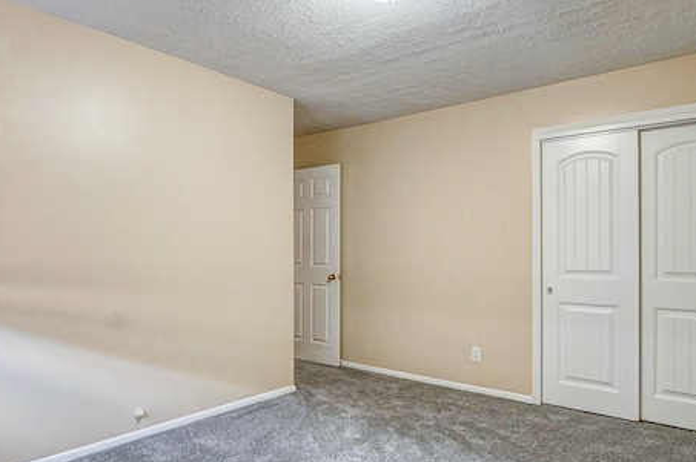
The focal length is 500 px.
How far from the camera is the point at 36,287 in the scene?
241cm

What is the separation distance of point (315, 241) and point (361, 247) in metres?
0.51

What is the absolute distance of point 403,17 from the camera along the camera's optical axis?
105 inches

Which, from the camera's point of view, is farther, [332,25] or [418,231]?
[418,231]

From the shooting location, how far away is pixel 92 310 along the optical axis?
2.65 meters

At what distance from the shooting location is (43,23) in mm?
2498

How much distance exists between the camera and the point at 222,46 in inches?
117

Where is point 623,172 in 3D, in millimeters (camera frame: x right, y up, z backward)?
(1821, 382, -3561)

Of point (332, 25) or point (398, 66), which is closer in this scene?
point (332, 25)

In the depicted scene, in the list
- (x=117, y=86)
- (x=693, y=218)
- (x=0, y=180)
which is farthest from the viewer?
(x=693, y=218)

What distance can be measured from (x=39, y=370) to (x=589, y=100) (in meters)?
3.83

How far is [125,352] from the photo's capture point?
9.17ft

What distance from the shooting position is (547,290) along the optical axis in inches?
151

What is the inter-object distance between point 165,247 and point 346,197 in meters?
2.25

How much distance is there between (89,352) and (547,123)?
3432mm

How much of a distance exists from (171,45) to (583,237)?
3033mm

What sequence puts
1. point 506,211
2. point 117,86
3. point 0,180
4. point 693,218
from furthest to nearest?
point 506,211, point 693,218, point 117,86, point 0,180

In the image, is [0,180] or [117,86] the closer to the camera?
[0,180]

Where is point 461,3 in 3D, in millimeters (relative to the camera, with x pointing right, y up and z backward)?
(540, 1098, -2545)

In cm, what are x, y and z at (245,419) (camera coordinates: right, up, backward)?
(-68, -125, -321)

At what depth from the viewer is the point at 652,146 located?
11.5 ft

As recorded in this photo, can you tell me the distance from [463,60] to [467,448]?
2351mm

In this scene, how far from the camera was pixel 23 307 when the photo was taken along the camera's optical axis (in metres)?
2.36
